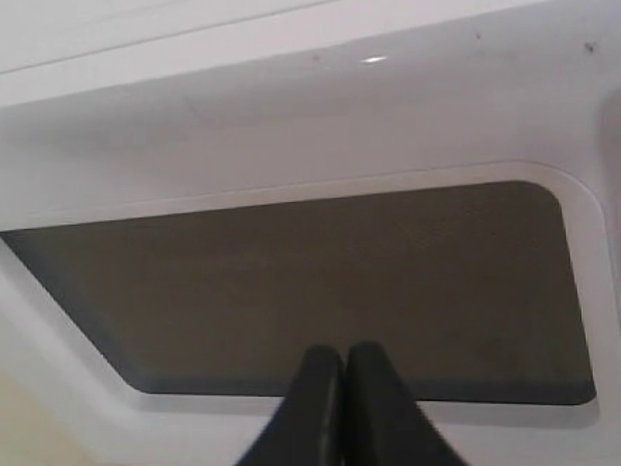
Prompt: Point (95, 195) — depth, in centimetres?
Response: Somewhere near 23.8 cm.

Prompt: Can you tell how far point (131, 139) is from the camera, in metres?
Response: I'd estimate 0.215 m.

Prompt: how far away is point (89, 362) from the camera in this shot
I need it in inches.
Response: 13.8 in, roughly.

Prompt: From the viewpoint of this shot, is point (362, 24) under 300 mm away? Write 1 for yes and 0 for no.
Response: 1

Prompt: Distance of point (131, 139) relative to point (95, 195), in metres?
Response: ~0.033 m

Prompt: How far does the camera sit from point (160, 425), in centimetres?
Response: Roughly 36.8 cm from the viewpoint.

